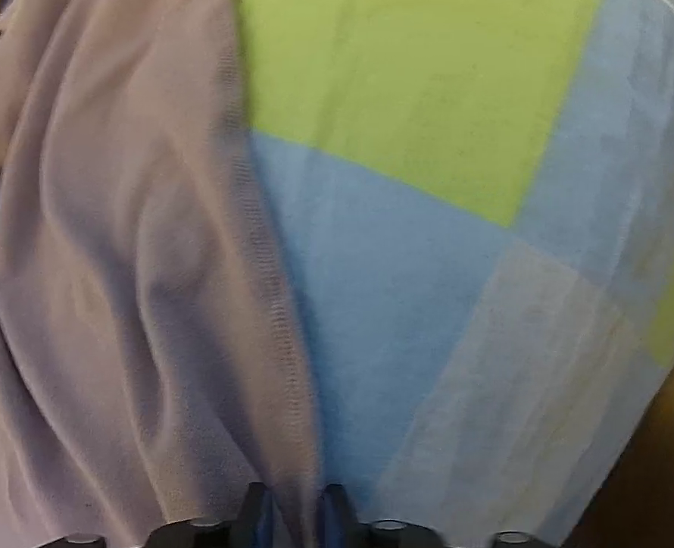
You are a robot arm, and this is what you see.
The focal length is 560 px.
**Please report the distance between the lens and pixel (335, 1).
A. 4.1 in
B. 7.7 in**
B

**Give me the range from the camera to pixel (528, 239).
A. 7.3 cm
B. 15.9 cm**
B

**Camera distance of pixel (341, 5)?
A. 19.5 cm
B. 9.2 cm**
A

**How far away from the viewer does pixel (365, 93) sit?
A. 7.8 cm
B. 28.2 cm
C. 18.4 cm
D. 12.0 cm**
C

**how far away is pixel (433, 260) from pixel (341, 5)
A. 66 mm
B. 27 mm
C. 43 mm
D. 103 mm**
D

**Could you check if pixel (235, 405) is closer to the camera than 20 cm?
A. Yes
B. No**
A

